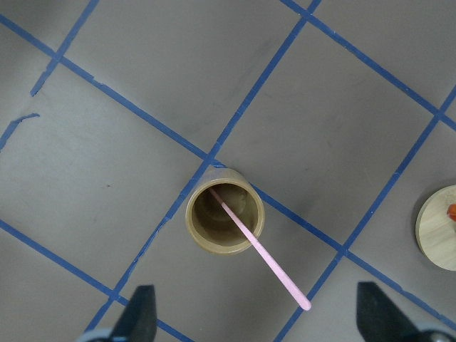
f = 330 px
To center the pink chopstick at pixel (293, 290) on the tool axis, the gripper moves 41 mm right and 51 mm down.
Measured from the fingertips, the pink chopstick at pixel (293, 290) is 129 mm away.
